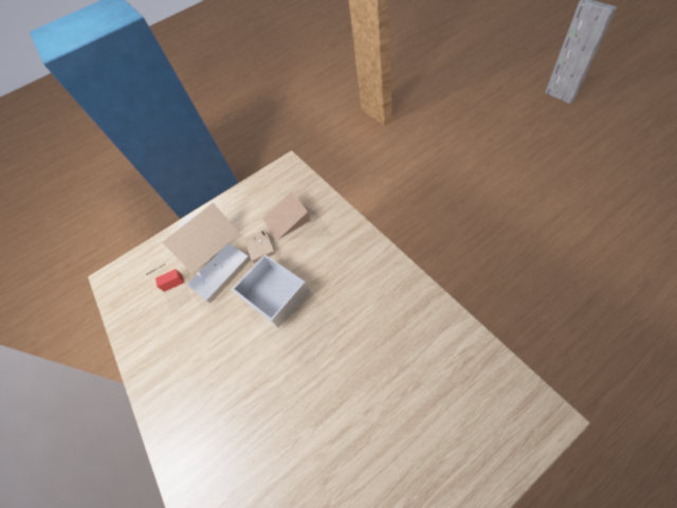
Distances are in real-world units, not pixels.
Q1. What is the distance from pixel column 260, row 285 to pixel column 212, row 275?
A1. 0.14 m

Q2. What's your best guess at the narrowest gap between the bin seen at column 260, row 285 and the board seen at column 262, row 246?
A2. 0.03 m

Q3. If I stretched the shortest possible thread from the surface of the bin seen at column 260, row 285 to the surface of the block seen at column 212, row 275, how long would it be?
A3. 0.06 m

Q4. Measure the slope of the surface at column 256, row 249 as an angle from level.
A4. 0 degrees

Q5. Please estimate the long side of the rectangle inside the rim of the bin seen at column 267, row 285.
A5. 0.14 m

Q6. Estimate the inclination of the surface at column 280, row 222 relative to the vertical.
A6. 70 degrees

